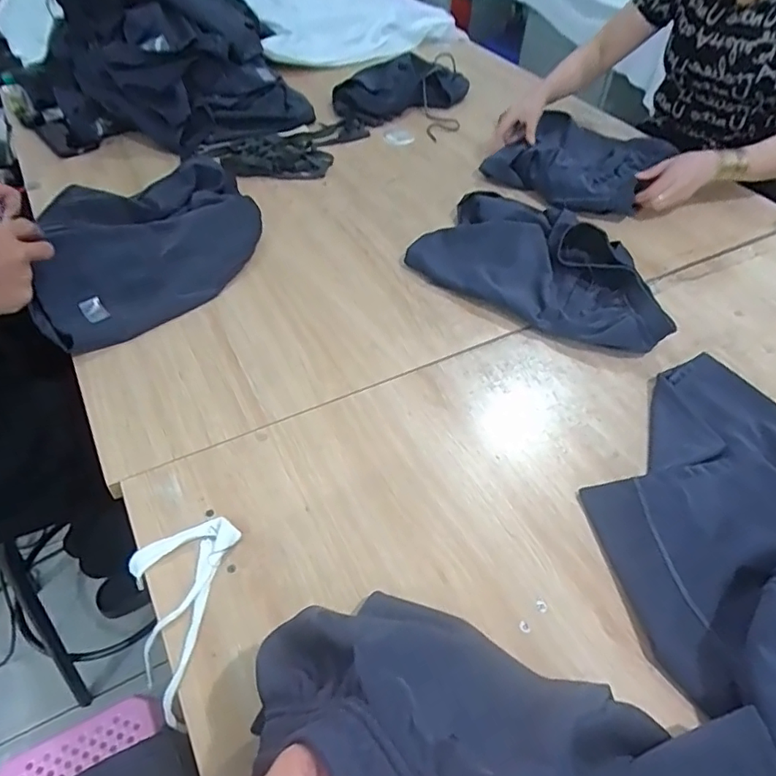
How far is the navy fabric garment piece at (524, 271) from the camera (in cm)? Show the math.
Opposite edges: (435, 230), (669, 335)
True span ≈ 38.8 cm
Apparent span = √((669 - 435)² + (335 - 230)²) = 256 px
Focal length ≈ 560 px
Depth = focal length × true span / apparent span = 560 × 38.8 / 256 = 84.9 cm
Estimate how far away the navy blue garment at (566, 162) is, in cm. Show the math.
Opposite edges: (480, 171), (676, 151)
True span ≈ 36.8 cm
Apparent span = √((676 - 480)² + (171 - 151)²) = 197 px
Depth = focal length × true span / apparent span = 560 × 36.8 / 197 = 104.6 cm
